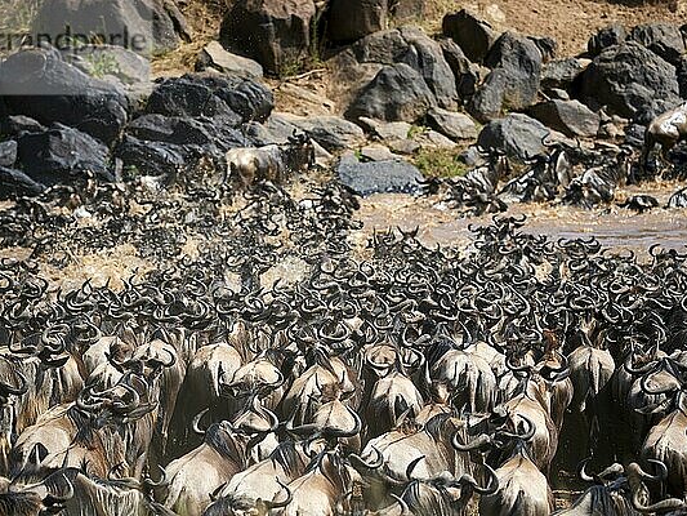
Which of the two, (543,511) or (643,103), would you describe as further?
(643,103)

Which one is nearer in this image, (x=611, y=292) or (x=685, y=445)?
(x=685, y=445)

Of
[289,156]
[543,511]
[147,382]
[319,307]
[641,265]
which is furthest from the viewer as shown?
[289,156]

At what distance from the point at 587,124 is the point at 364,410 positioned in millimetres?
18312

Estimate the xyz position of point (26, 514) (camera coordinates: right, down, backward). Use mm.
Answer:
(-1447, 1168, -4429)

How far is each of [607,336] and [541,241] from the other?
3.87m

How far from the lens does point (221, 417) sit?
20.3 ft

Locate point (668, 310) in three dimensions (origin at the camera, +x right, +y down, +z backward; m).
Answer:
(2.36, 0.38, -7.03)

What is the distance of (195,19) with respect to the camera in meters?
27.3

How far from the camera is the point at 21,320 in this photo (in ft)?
23.4

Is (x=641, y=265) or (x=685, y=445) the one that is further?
(x=641, y=265)

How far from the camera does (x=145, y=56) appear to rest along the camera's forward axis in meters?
24.5

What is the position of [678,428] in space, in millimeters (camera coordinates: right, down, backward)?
(1781, 908, -5149)

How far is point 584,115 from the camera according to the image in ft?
75.0

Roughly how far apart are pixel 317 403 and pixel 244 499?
126 centimetres

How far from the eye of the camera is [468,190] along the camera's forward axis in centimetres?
1511

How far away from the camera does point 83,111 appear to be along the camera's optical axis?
1899 centimetres

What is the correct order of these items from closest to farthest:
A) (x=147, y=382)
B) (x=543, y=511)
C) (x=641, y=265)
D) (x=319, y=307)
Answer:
(x=543, y=511)
(x=147, y=382)
(x=319, y=307)
(x=641, y=265)

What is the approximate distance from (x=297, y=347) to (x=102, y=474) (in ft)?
5.57

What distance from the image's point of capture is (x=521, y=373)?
5.79 m

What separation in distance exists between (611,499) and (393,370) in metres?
1.83

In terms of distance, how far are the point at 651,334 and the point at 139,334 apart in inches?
142

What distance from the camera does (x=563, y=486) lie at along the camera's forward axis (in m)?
5.87
